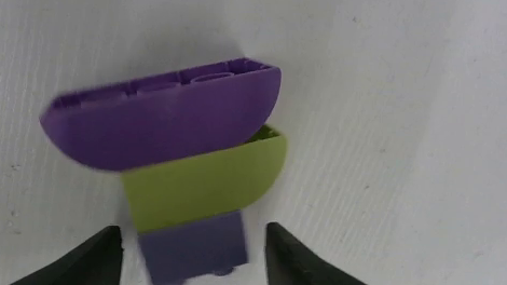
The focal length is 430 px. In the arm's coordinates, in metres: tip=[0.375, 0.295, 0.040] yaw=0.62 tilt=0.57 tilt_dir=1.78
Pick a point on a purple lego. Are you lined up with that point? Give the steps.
Purple lego: pixel (209, 246)
Going straight down, the gripper lands at: (193, 235)
Gap right in the image ~ 0.002 m
Gap up in the image ~ 0.006 m, after correcting for the viewing angle (in raw pixels, the point is below the landing spot)
Image right, in the arm's axes = (cos(yaw), sin(yaw)) = (cos(0.62), sin(0.62)) = (0.814, 0.581)
Image up, in the arm's axes = (-sin(yaw), cos(yaw)) = (-0.581, 0.814)
Move = gap right * image right + gap up * image up = 0.002 * (0.814, 0.581) + 0.006 * (-0.581, 0.814) = (-0.002, 0.006) m
New position = tip + move = (0.375, 0.295) + (-0.002, 0.006) = (0.373, 0.301) m
Length of the move = sqrt((-0.002)**2 + 0.006**2) = 0.006 m
Lined up (within 0.02 m)? 0.006 < 0.02, so yes
